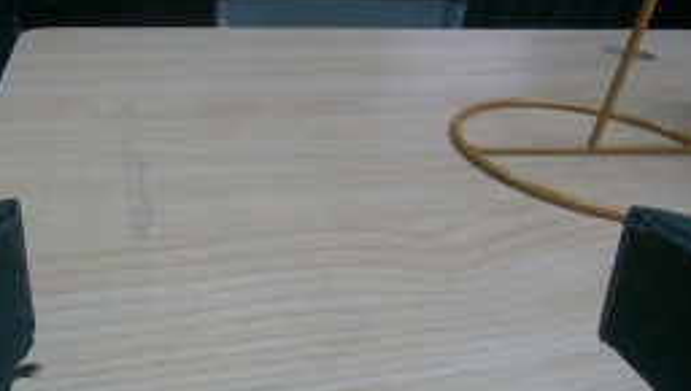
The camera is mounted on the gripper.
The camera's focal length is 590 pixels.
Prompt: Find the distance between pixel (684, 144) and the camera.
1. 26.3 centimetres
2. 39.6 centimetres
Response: 2. 39.6 centimetres

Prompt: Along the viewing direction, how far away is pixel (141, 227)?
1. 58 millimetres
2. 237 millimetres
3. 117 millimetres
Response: 2. 237 millimetres

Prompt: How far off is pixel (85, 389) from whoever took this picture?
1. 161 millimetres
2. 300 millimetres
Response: 1. 161 millimetres

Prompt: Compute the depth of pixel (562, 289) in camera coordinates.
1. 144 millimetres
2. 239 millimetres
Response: 2. 239 millimetres

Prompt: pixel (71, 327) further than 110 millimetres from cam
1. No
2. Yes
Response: 2. Yes

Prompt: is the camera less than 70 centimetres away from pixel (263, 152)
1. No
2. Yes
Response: 2. Yes

